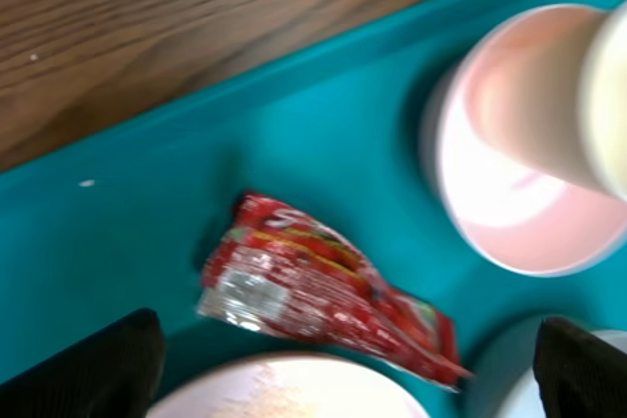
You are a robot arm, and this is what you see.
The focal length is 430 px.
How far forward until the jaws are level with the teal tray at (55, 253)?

~0.086 meters

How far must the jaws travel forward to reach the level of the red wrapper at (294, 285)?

~0.087 meters

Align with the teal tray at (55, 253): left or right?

Left

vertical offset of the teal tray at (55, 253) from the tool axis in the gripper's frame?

Down 0.041 meters

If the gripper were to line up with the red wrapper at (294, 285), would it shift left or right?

Left

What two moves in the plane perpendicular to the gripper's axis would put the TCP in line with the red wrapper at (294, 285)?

Left 0.025 meters / down 0.059 meters

